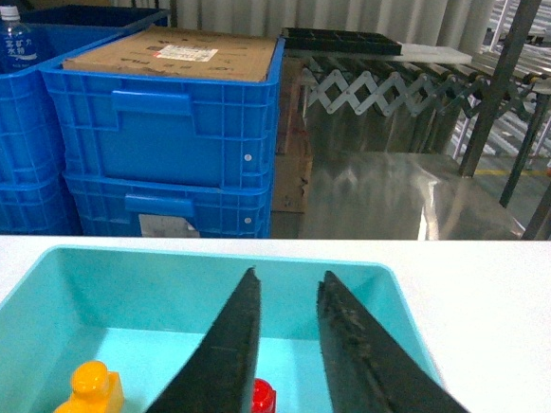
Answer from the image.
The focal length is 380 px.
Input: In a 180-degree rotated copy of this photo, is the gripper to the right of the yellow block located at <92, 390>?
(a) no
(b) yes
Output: a
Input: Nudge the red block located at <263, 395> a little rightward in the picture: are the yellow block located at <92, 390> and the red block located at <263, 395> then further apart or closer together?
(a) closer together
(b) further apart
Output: b
